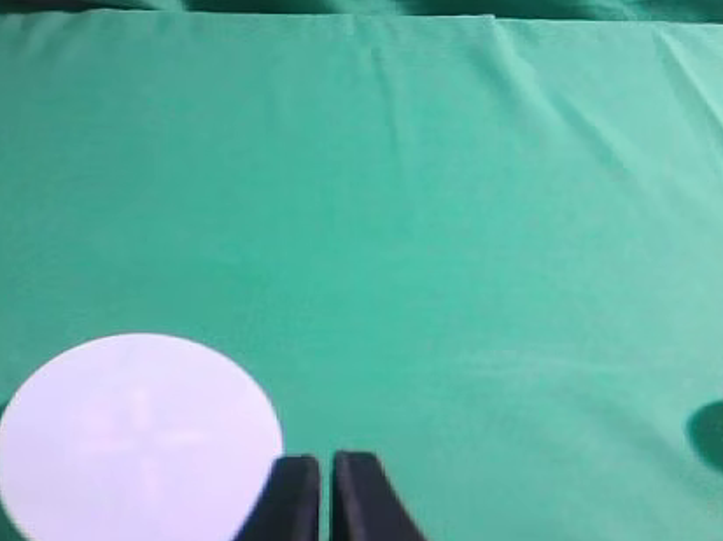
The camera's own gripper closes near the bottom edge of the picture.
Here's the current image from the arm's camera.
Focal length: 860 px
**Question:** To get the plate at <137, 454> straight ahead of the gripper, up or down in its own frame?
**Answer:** It's down.

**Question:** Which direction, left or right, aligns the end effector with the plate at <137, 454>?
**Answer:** I'm going with left.

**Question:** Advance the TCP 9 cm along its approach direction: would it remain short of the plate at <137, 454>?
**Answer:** Yes

